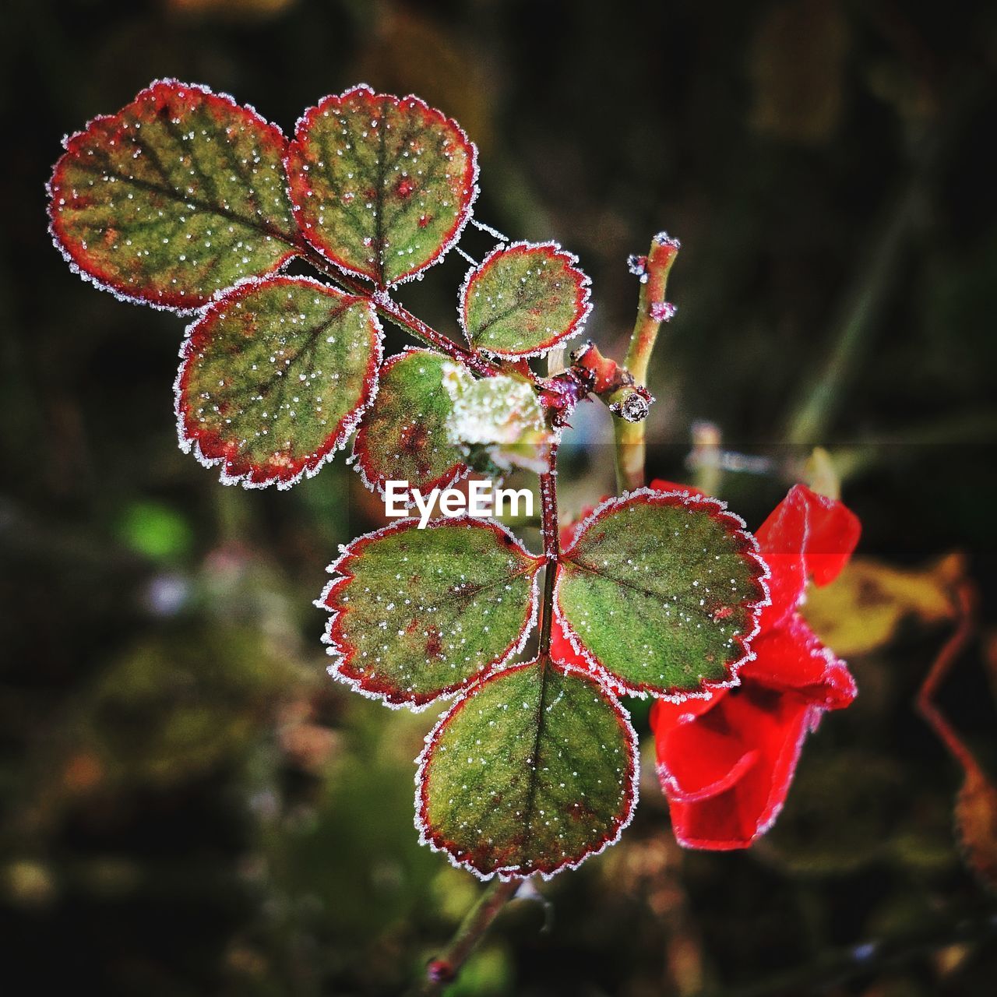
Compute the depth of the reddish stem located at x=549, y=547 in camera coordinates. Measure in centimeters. 12.8 cm
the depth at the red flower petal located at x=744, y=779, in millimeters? 135 mm
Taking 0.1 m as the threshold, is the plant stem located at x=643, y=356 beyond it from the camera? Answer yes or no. yes
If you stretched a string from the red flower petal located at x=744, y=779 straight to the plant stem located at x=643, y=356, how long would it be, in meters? 0.047 m
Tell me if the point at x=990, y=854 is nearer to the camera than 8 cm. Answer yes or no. no
